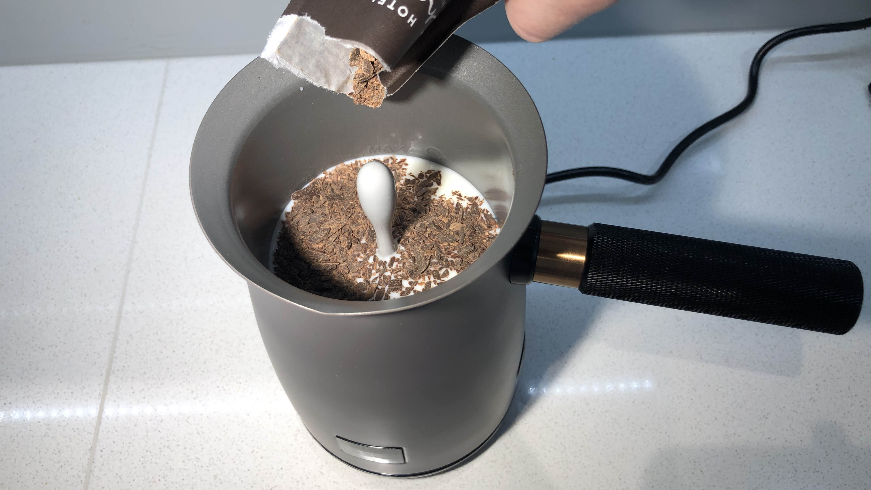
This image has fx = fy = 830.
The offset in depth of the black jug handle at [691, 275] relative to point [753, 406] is -9.8cm.
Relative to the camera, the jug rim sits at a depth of 29.3cm.
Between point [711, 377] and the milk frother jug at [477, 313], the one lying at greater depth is point [711, 377].
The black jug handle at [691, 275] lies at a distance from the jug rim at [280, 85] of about 16.0cm.
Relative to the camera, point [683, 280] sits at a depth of 29.3cm.
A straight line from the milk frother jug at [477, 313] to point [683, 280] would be 7.6cm long.
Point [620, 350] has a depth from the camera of 41.1cm.
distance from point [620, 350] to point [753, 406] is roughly 6.6cm
